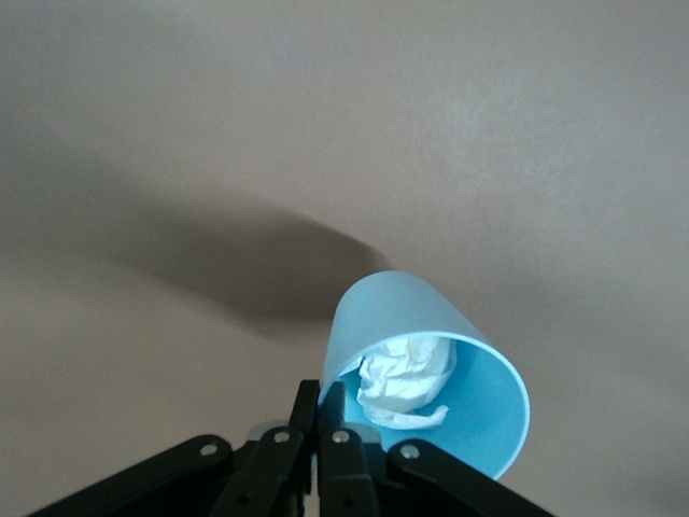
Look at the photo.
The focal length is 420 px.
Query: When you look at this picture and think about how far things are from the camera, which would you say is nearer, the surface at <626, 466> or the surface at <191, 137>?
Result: surface at <191, 137>
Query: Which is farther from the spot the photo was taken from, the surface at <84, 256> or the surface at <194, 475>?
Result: surface at <84, 256>
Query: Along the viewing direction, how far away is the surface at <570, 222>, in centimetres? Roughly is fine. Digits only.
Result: 24
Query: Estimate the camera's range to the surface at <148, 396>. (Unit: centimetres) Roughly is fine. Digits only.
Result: 26
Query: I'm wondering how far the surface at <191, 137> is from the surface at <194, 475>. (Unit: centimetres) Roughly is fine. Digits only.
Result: 16
